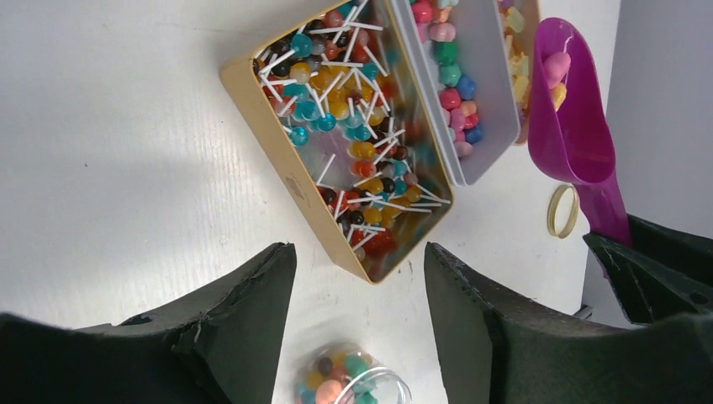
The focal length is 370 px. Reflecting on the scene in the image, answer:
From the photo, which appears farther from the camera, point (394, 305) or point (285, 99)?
point (394, 305)

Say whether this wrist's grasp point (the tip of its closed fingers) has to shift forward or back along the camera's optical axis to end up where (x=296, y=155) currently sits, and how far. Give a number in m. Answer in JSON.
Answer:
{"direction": "forward", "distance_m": 0.070}

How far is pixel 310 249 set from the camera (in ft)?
0.988

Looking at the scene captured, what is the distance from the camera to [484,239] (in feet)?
1.523

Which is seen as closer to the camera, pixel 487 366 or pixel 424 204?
pixel 487 366

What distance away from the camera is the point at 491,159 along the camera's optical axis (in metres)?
0.347

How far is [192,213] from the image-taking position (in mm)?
239

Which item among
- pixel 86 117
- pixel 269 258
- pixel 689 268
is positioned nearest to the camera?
pixel 269 258

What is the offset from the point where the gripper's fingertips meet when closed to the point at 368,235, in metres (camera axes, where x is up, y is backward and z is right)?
(-0.006, -0.167, 0.007)

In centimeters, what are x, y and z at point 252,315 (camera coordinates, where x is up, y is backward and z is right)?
(-2.8, -9.4, -2.8)

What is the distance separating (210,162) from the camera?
0.240m

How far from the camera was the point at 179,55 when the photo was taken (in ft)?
0.714

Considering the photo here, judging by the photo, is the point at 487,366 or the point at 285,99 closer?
the point at 487,366

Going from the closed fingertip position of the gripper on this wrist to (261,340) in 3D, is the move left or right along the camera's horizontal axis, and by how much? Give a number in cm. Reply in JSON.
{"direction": "left", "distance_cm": 2.7}

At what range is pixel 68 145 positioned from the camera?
193 millimetres

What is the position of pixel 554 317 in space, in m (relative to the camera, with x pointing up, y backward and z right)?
(-0.022, -0.073, 0.039)

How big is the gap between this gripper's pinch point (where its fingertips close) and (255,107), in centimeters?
12.2

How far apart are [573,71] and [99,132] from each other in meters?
0.295

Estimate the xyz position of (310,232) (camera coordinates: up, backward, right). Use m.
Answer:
(-0.021, -0.297, -0.042)

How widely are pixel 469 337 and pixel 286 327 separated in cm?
24.3

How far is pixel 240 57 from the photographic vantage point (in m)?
0.211

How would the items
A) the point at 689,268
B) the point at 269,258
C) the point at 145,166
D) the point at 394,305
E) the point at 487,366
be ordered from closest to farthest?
the point at 487,366
the point at 269,258
the point at 145,166
the point at 689,268
the point at 394,305

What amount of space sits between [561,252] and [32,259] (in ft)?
2.212

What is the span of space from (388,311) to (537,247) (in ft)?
1.024

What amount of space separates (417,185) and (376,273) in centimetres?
9.4

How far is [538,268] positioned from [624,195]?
24.7 centimetres

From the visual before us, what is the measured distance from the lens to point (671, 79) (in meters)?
0.583
